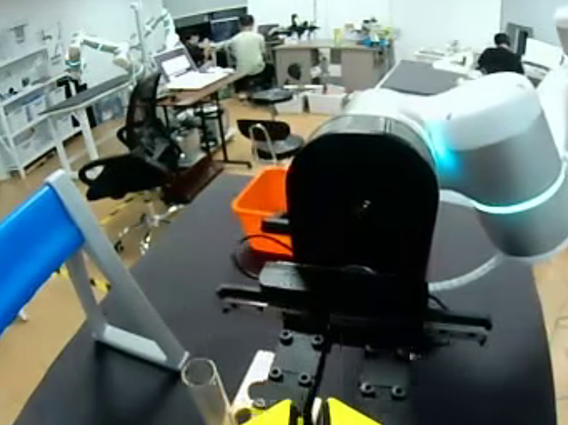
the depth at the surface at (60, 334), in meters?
1.429

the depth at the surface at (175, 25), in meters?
5.516

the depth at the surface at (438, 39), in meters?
4.150

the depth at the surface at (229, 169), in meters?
2.705

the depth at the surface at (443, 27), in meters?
4.039

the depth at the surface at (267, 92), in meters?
2.741

